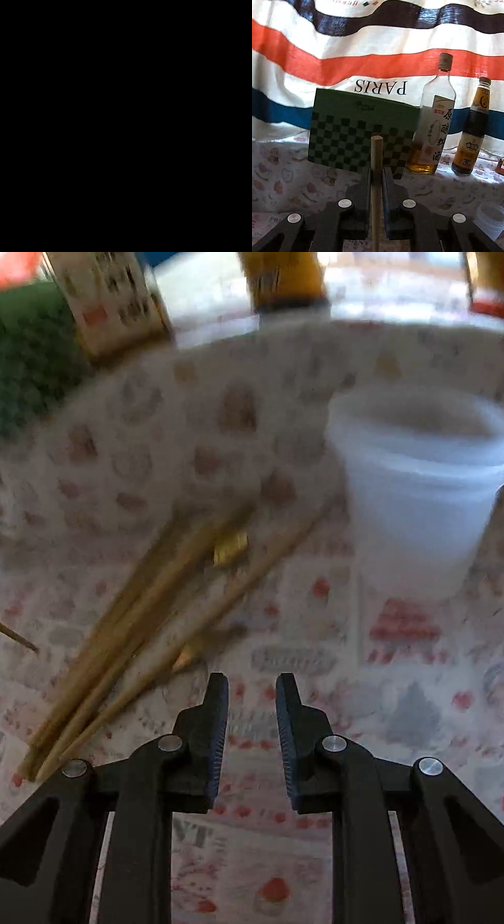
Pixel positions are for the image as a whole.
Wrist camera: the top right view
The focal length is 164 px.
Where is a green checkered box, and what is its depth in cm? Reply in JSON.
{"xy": [359, 135], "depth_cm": 26.9}
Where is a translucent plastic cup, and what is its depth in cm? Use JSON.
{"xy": [492, 220], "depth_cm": 23.2}
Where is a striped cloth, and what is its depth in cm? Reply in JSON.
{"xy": [348, 31], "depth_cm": 32.7}
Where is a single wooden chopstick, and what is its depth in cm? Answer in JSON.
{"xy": [376, 154], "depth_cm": 11.3}
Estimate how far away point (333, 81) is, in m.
0.340
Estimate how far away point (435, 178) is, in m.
0.319
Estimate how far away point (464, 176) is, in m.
0.344
